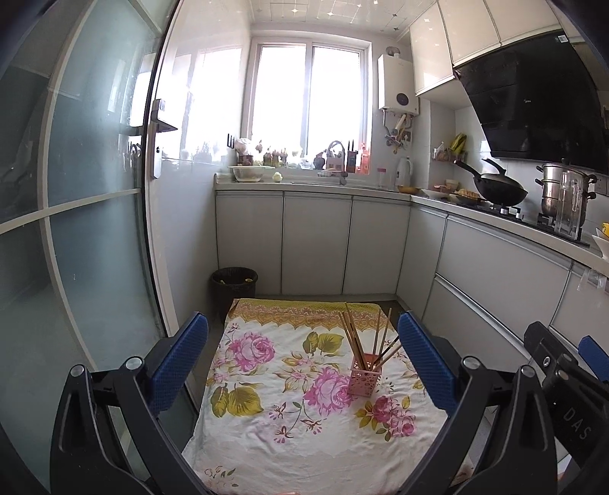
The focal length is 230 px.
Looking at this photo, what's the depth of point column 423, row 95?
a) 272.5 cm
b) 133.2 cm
b) 133.2 cm
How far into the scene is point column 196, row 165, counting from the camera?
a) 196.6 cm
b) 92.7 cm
b) 92.7 cm
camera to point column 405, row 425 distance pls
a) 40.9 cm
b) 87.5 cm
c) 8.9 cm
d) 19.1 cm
a) 40.9 cm
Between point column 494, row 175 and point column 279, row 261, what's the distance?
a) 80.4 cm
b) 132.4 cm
b) 132.4 cm
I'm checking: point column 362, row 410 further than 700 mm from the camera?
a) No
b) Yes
a) No
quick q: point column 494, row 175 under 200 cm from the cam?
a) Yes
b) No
a) Yes
